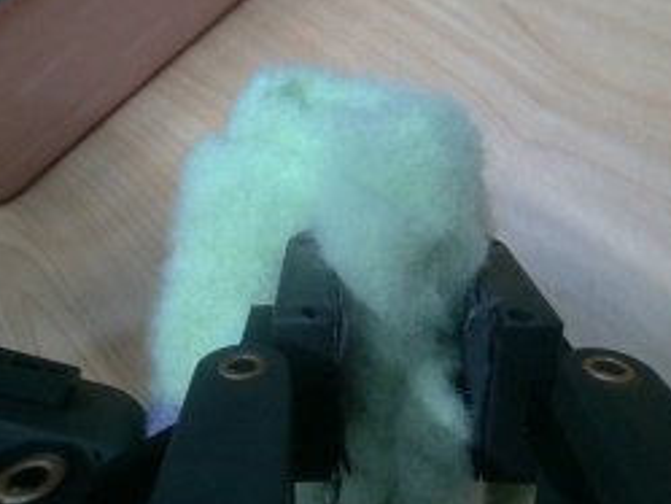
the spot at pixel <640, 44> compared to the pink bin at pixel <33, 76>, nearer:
spot at pixel <640, 44>
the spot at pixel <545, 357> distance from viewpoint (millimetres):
74
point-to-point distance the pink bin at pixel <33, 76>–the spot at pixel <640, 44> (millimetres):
240
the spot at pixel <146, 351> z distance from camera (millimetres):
216
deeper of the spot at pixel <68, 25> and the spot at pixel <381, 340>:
spot at pixel <68, 25>
